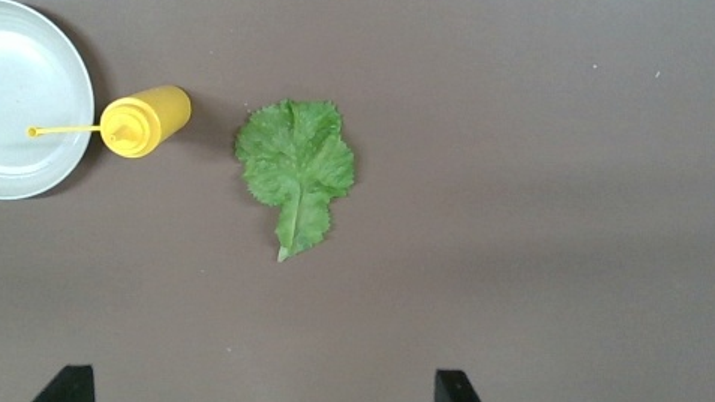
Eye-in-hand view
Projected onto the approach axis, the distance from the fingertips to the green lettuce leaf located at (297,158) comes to 42 centimetres.
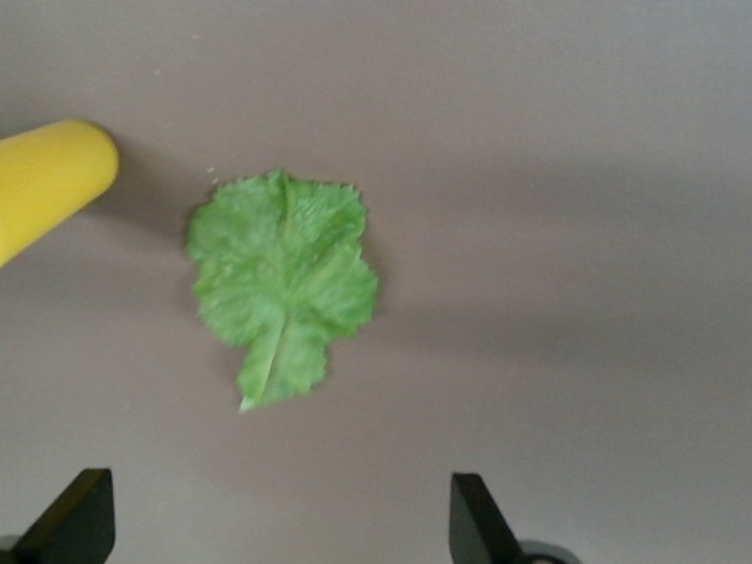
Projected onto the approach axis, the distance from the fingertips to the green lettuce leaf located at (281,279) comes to 19 centimetres.
